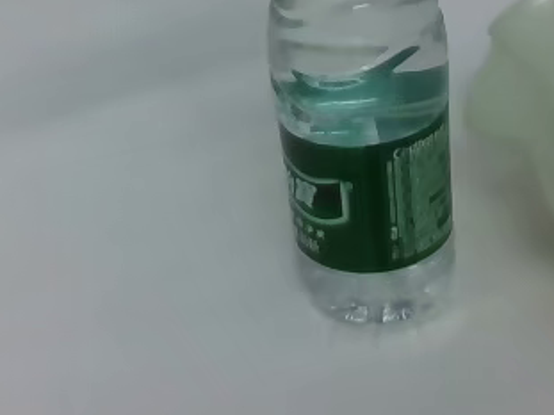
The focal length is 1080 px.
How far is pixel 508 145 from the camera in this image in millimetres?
391

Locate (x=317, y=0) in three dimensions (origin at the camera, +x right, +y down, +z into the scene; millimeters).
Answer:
(13, -64, 331)

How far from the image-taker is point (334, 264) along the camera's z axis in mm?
382

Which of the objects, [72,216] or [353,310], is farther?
[72,216]

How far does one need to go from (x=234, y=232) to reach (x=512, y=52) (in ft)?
0.450

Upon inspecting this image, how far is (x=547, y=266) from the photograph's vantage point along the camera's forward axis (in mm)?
409

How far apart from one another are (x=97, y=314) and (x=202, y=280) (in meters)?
0.043

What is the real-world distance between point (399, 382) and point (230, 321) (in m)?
0.073

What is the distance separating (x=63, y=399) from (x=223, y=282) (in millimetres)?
77

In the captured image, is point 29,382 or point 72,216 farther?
point 72,216

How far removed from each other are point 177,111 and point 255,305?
0.519ft

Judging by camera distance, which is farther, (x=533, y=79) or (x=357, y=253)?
(x=533, y=79)

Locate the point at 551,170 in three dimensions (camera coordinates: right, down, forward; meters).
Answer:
(0.100, -0.014, 0.394)

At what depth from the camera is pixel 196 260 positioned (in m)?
0.446

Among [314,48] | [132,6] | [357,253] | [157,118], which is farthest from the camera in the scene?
[132,6]

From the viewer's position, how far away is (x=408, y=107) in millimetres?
343

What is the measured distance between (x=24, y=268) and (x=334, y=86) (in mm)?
187

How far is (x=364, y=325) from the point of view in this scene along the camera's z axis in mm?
400

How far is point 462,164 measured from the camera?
0.469m

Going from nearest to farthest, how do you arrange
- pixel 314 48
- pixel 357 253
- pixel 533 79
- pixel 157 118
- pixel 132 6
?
pixel 314 48
pixel 357 253
pixel 533 79
pixel 157 118
pixel 132 6

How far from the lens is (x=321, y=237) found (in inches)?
14.80

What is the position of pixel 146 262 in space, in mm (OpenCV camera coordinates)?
(-54, 23, 450)

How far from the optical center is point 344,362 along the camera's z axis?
387 millimetres
